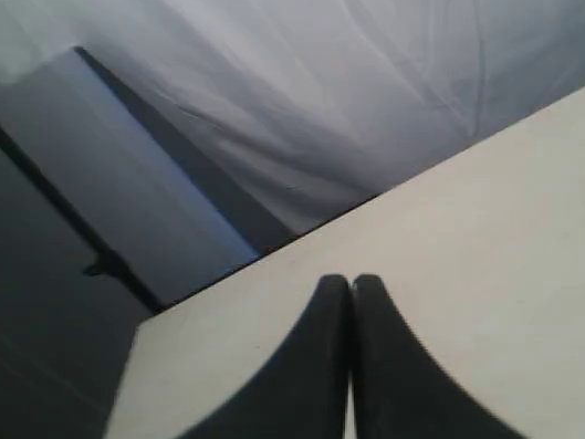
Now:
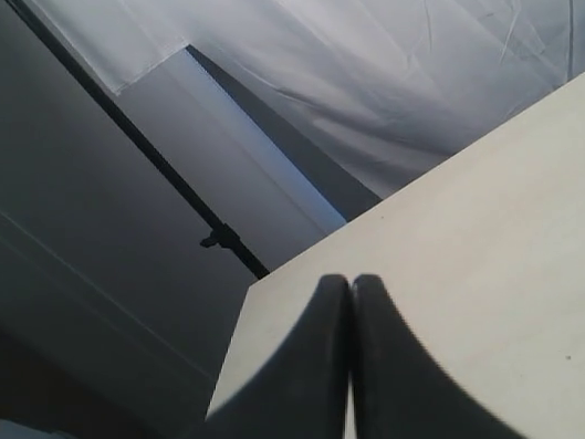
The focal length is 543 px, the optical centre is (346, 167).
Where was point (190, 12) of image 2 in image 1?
[87, 17]
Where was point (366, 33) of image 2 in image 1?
[282, 64]
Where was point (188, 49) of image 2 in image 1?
[79, 51]
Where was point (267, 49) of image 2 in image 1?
[172, 66]
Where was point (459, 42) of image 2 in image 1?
[375, 84]
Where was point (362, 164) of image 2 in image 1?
[265, 189]
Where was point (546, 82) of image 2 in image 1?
[455, 132]
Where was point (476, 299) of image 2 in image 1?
hidden
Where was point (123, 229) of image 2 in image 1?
out of view
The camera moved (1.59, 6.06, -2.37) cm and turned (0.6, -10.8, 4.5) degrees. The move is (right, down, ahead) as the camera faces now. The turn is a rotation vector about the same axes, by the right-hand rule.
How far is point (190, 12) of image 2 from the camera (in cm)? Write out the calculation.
Match in image 1: (87, 17)
Lens distortion: small
Without the rotation = (87, 17) rotated by (-0.6, 10.8, -4.5) degrees = (194, 49)
Shift in y = 49 - 12 = 37 px
Pixels from centre = 49 - 167 = -118 px
Depth = (focal length * move down - pixels from centre * move ahead) / shift = (543 * 6.06 - (-118) * (-2.37)) / 37 = (3290.58 - 279.66) / 37 = 3010.92 / 37 = 81.4 cm
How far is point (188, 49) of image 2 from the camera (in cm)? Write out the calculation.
Match in image 1: (79, 51)
Lens distortion: small
Without the rotation = (79, 51) rotated by (-0.6, 10.8, -4.5) degrees = (190, 81)
Shift in y = 81 - 49 = 32 px
Pixels from centre = 81 - 167 = -86 px
Depth = (focal length * move down - pixels from centre * move ahead) / shift = (543 * 6.06 - (-86) * (-2.37)) / 32 = (3290.58 - 203.82) / 32 = 3086.76 / 32 = 96.5 cm
